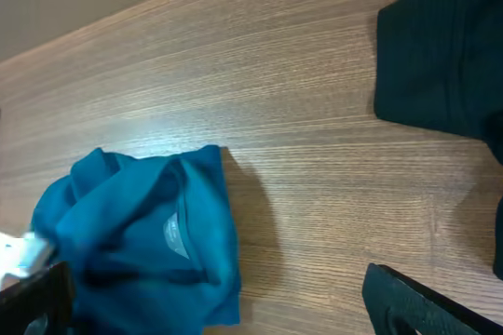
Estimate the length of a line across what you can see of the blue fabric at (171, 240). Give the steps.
True size: about 18.1 cm
Opposite edges: (53, 243), (236, 239)
Apparent size = sqrt((236 - 53)^2 + (243 - 239)^2) = 183 px
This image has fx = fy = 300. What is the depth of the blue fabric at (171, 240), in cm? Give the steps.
Distance = focal length * true size / apparent size = 300 * 18.1 / 183 = 29.7 cm
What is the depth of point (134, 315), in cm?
28.4
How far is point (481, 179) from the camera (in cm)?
22.5
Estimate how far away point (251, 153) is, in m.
0.32
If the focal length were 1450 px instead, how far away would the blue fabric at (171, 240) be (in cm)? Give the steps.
Distance = focal length * true size / apparent size = 1450 * 18.1 / 183 = 143.4 cm
